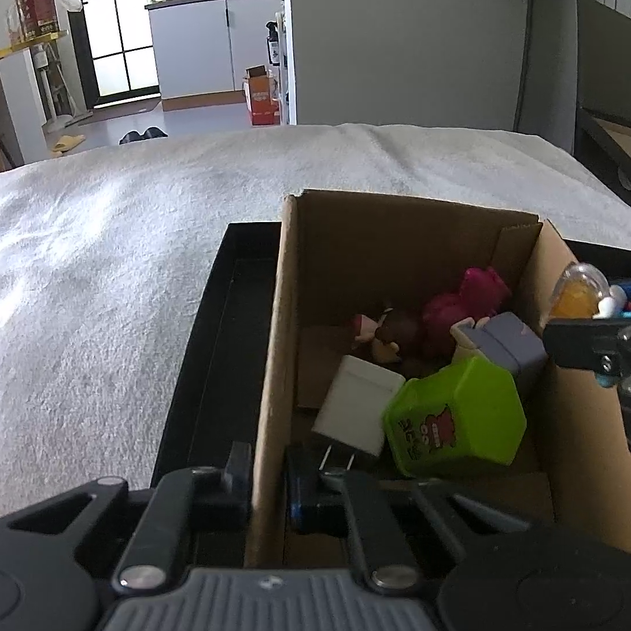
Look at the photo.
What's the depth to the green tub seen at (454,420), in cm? 16.5 centimetres
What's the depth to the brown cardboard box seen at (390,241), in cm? 23.4 centimetres
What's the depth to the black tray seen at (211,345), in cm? 27.4 centimetres
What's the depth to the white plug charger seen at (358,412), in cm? 21.0 centimetres
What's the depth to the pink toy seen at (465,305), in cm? 22.5 centimetres
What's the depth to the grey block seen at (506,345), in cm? 20.3 centimetres
